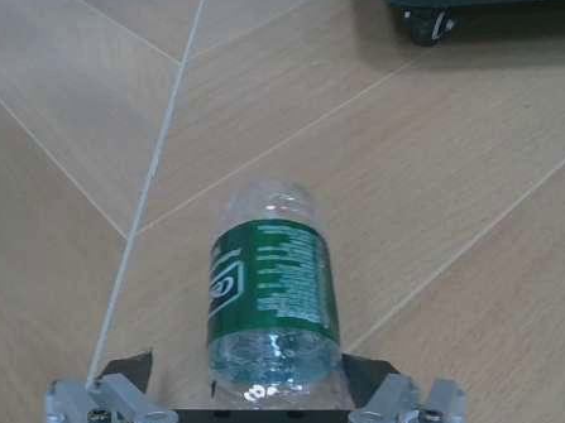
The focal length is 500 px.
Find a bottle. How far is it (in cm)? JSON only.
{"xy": [274, 351], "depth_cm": 19.9}
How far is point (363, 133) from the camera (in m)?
0.350
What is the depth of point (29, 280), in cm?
30.1
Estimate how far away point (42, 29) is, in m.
0.498
